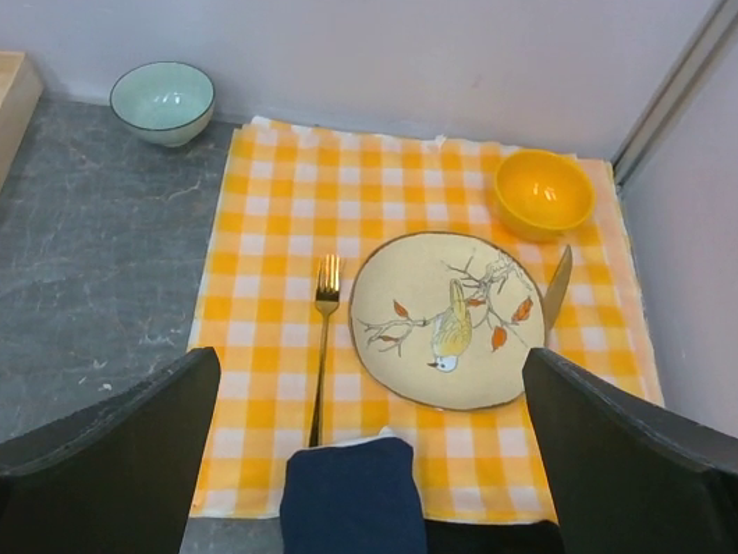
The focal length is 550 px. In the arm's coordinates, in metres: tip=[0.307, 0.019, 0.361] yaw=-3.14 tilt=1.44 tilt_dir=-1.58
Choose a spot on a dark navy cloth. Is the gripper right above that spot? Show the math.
Dark navy cloth: at (354, 533)
Spot straight below the gripper: (338, 532)
Gap right in the image: about 0.012 m
Gap up in the image: about -0.002 m
Image right, in the arm's axes = (cos(yaw), sin(yaw)) = (cos(-3.14), sin(-3.14)) = (-1.000, -0.002)
Image up, in the arm's axes = (-sin(yaw), cos(yaw)) = (0.002, -1.000)
Move = gap right * image right + gap up * image up = 0.012 * (-1.000, -0.002) + (-0.002) * (0.002, -1.000) = (-0.012, 0.002) m
Goal = tip + move = (0.307, 0.019) + (-0.012, 0.002) = (0.295, 0.021) m
Distance to move = sqrt((-0.012)^2 + 0.002^2) = 0.012 m
Lined up (within 0.02 m)? 0.012 < 0.02, so yes
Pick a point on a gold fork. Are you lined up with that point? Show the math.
Gold fork: at (329, 266)
Spot straight below the gripper: (338, 532)
Gap right in the image: about -0.019 m
Gap up in the image: about 0.257 m
Image right, in the arm's axes = (cos(yaw), sin(yaw)) = (cos(-3.14), sin(-3.14)) = (-1.000, -0.002)
Image up, in the arm's axes = (-sin(yaw), cos(yaw)) = (0.002, -1.000)
Move = gap right * image right + gap up * image up = -0.019 * (-1.000, -0.002) + 0.257 * (0.002, -1.000) = (0.020, -0.257) m
Goal = tip + move = (0.307, 0.019) + (0.020, -0.257) = (0.327, -0.238) m
Distance to move = sqrt(0.020^2 + (-0.257)^2) = 0.258 m
Lined up (within 0.02 m)? 0.258 >= 0.02, so no
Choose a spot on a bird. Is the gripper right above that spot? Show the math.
Bird: at (453, 325)
Spot straight below the gripper: (338, 532)
Gap right in the image: about 0.106 m
Gap up in the image: about 0.193 m
Image right, in the arm's axes = (cos(yaw), sin(yaw)) = (cos(-3.14), sin(-3.14)) = (-1.000, -0.002)
Image up, in the arm's axes = (-sin(yaw), cos(yaw)) = (0.002, -1.000)
Move = gap right * image right + gap up * image up = 0.106 * (-1.000, -0.002) + 0.193 * (0.002, -1.000) = (-0.106, -0.193) m
Goal = tip + move = (0.307, 0.019) + (-0.106, -0.193) = (0.201, -0.174) m
Distance to move = sqrt((-0.106)^2 + (-0.193)^2) = 0.220 m
Lined up (within 0.02 m)? 0.220 >= 0.02, so no
